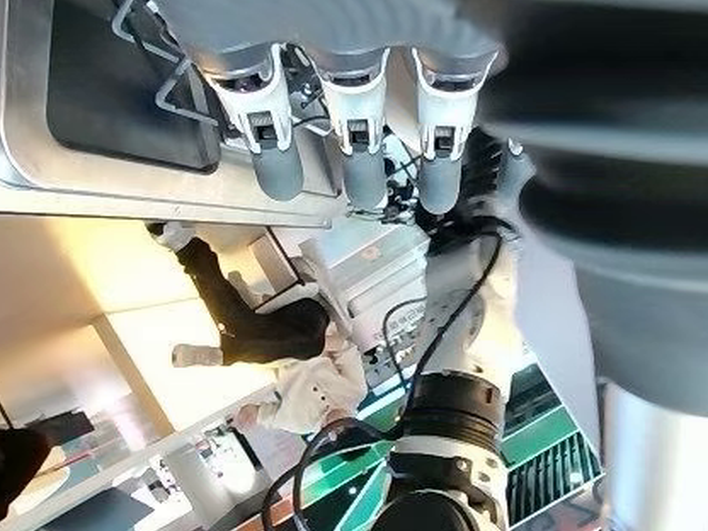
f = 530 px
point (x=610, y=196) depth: 0.070 metres.
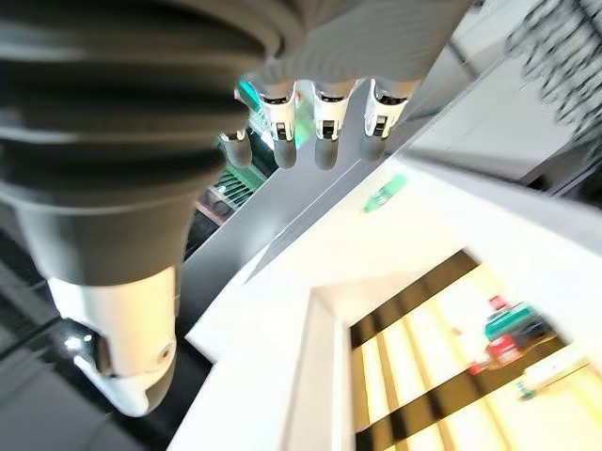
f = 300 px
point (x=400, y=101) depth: 0.138 metres.
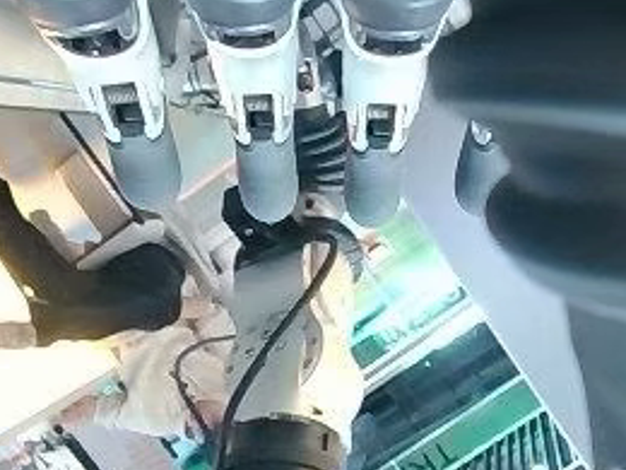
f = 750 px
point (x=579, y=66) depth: 0.066 metres.
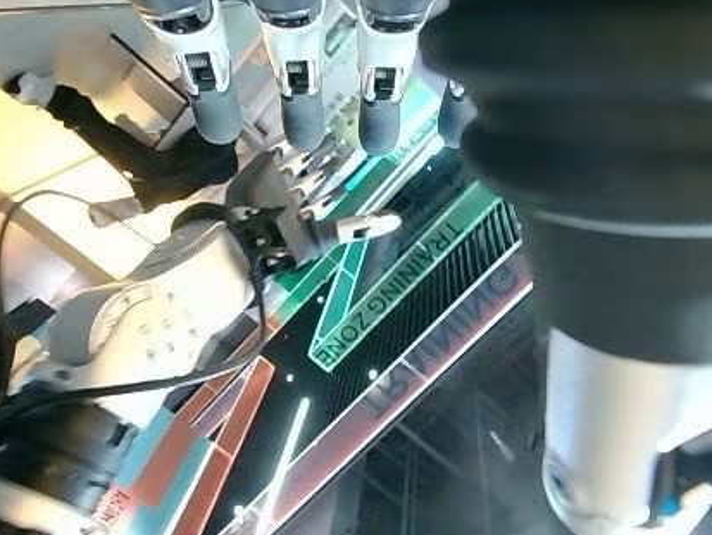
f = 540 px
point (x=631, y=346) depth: 0.085 metres.
